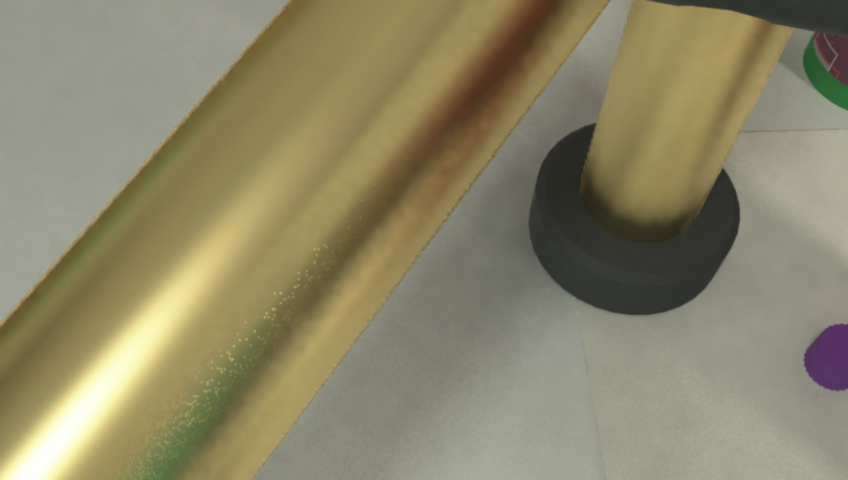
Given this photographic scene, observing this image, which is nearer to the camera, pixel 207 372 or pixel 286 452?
pixel 207 372

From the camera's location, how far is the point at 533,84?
0.181 m

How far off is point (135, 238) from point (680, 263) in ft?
0.922

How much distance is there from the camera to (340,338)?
0.162 metres

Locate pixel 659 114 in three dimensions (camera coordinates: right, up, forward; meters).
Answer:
(0.086, 0.046, 0.316)

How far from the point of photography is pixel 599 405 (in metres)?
0.379

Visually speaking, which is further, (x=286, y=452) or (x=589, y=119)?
(x=589, y=119)

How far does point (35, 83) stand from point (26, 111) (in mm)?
20

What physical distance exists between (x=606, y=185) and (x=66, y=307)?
0.263 meters

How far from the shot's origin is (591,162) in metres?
0.373

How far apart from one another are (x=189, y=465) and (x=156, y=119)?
0.351 m

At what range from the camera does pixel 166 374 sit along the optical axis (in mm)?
141

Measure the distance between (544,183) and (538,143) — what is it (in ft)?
0.213

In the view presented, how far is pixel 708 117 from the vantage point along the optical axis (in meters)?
0.311

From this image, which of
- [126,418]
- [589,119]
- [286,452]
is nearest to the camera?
[126,418]

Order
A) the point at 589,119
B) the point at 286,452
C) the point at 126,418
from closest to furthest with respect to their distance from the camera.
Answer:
the point at 126,418, the point at 286,452, the point at 589,119

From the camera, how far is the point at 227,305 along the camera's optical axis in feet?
0.476

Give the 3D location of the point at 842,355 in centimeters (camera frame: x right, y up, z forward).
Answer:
(18.1, -5.0, 37.4)

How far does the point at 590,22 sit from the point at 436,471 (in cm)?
22.7

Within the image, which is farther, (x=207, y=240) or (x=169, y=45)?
(x=169, y=45)

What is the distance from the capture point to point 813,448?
1.214ft

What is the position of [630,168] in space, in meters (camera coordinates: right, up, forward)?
(0.083, 0.029, 0.346)

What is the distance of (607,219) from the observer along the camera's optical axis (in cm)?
37.9
